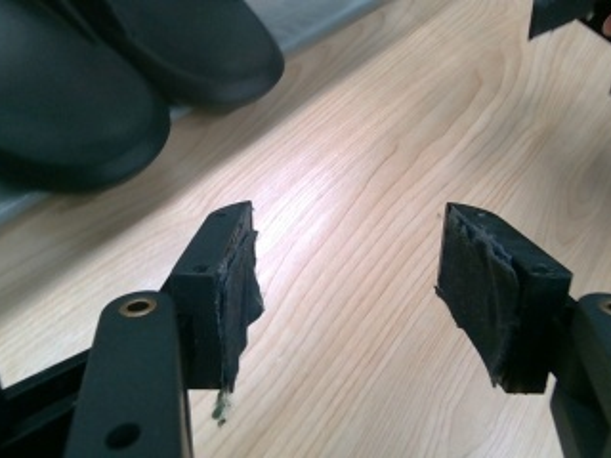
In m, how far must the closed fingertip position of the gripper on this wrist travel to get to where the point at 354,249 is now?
0.13

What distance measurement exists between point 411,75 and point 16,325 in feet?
1.01

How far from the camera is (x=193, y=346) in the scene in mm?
77

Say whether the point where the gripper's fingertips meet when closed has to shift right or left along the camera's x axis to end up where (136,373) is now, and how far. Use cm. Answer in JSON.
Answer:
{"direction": "left", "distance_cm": 3.4}

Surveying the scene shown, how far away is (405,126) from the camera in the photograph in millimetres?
301

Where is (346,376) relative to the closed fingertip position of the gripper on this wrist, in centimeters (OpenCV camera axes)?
(1.0, 7.1, 9.3)

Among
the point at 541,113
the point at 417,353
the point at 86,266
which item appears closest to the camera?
the point at 86,266

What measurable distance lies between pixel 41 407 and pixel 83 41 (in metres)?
0.21

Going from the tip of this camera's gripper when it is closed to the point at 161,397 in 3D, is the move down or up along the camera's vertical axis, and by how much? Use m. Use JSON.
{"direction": "down", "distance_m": 0.020}

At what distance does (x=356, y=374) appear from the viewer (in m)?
0.21

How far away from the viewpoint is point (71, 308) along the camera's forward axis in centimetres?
18.8

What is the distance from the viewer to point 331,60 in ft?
1.04

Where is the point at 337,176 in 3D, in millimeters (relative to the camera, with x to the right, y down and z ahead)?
(20, -33, 264)

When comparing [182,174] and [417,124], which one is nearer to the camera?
[182,174]

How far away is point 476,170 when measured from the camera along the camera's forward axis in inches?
11.75

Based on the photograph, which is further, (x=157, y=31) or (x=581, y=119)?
(x=581, y=119)

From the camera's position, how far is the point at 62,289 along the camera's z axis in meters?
0.19

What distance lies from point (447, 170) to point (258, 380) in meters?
0.19

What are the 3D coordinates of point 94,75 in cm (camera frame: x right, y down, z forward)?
(-10.6, -7.7, 20.7)

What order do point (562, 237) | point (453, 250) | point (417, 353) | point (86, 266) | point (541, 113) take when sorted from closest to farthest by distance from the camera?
point (453, 250), point (86, 266), point (417, 353), point (562, 237), point (541, 113)

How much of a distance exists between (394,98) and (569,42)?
255 mm

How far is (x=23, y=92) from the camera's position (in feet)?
0.63

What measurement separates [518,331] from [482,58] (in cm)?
36.2

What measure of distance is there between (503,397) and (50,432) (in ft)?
0.73

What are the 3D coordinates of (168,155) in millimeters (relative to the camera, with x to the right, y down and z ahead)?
(-79, -42, 239)

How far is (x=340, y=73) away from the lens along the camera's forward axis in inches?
12.26
